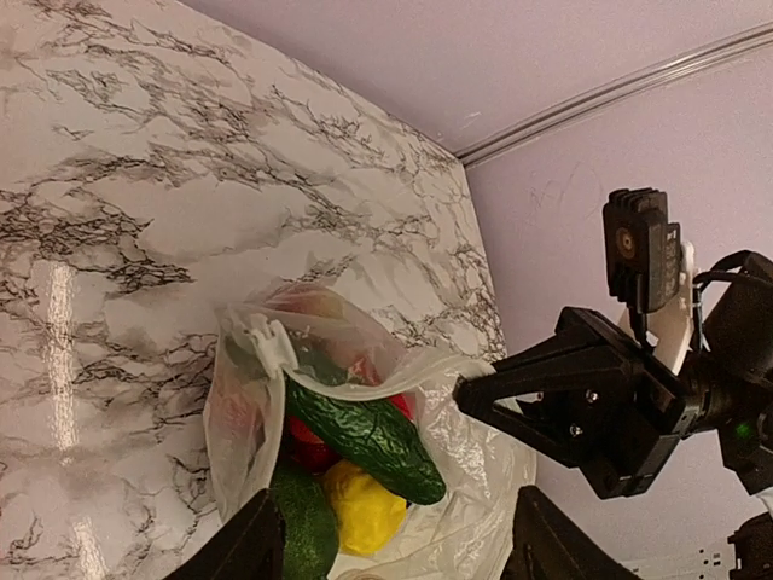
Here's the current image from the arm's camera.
- left or right from the jaws to the dark green cucumber at (x=368, y=434): left
- the dark green cucumber at (x=368, y=434) forward separation from fingertips along the gripper's pointing direction (mm): 101
